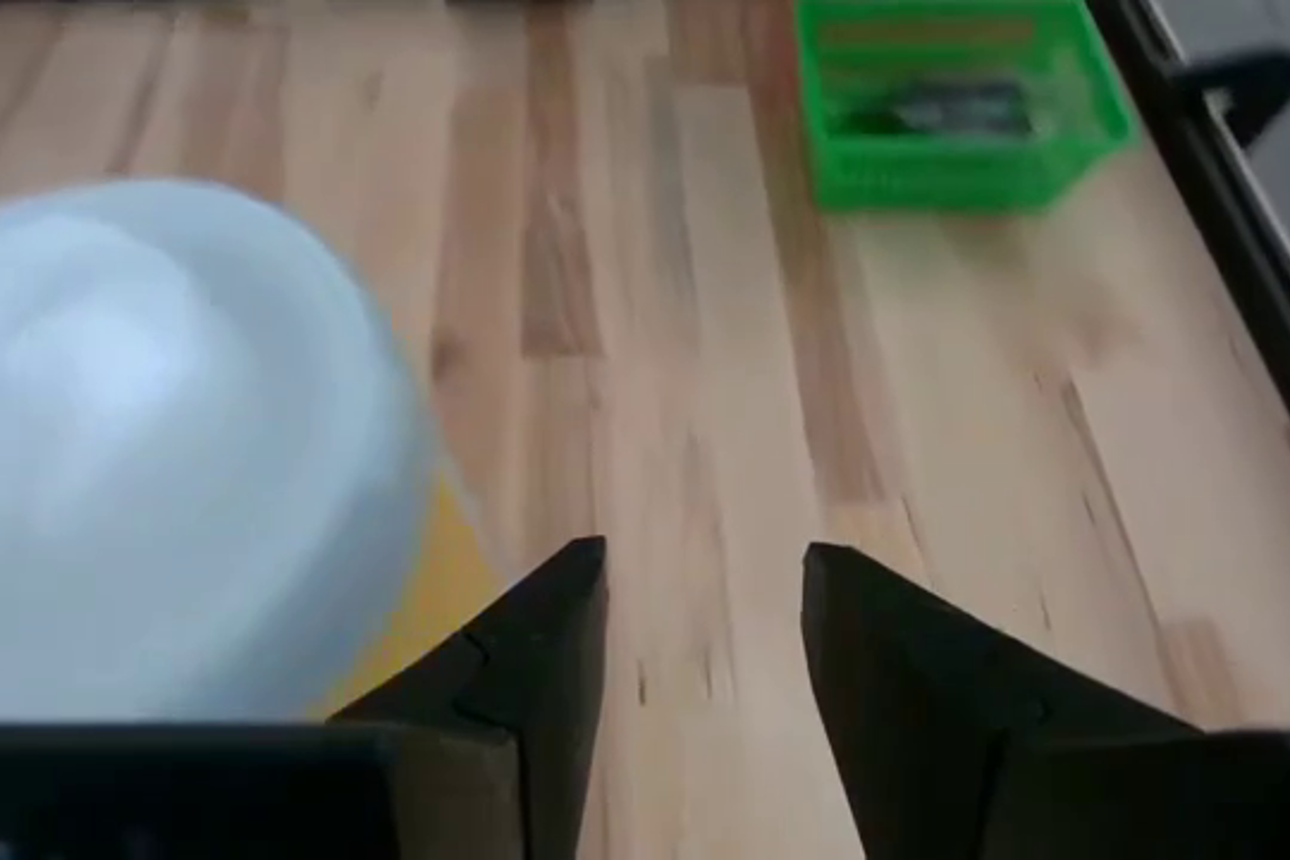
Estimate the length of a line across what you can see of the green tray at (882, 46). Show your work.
Physical span ≈ 15.6 cm
Edges: (803, 105), (1128, 105)
Span in the image = 1128 − 803 = 325 px
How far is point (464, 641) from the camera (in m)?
0.073
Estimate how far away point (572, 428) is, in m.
0.357
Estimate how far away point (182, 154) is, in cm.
43.7
